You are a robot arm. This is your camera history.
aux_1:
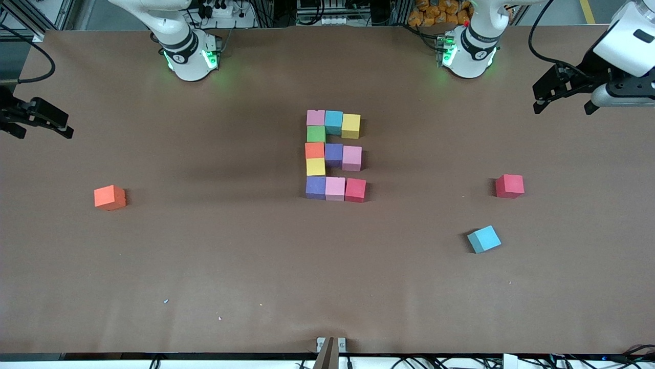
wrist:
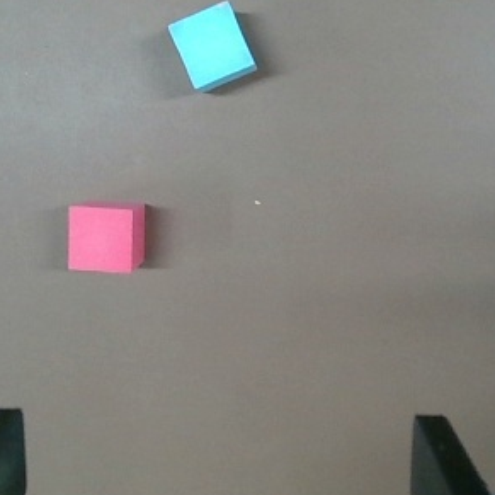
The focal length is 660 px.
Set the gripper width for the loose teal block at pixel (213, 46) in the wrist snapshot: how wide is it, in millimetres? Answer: 59 mm
